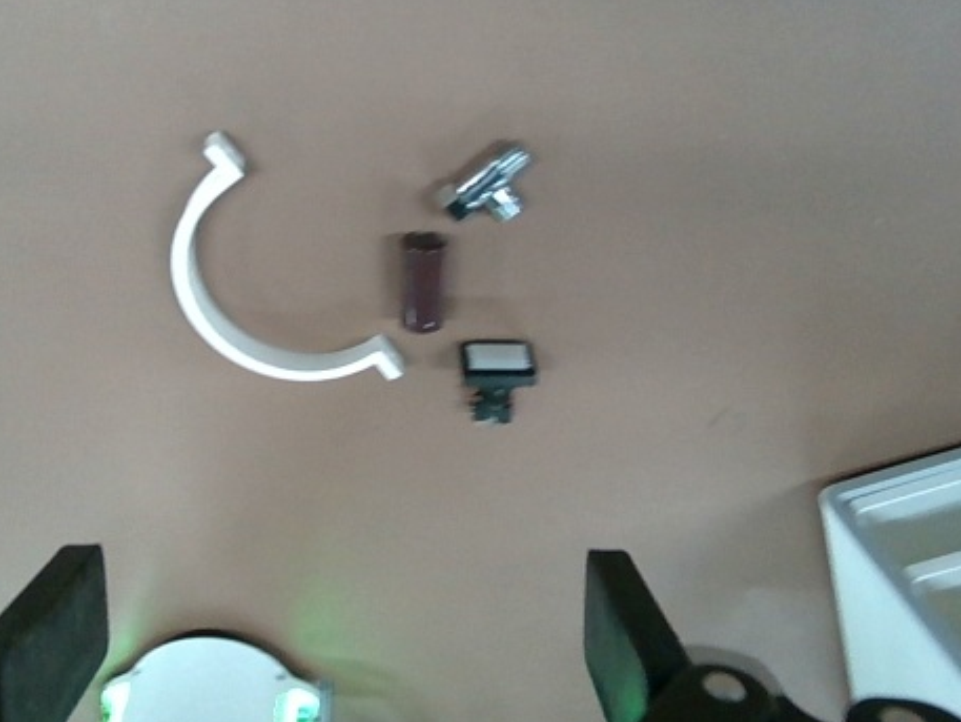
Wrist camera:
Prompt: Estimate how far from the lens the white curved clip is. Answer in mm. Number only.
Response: 568

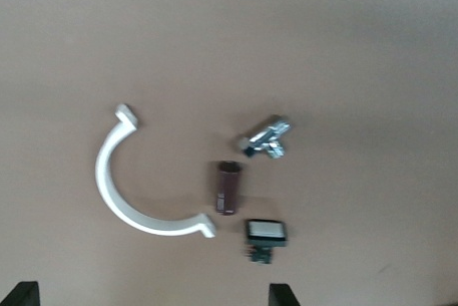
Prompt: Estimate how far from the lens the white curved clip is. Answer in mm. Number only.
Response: 502

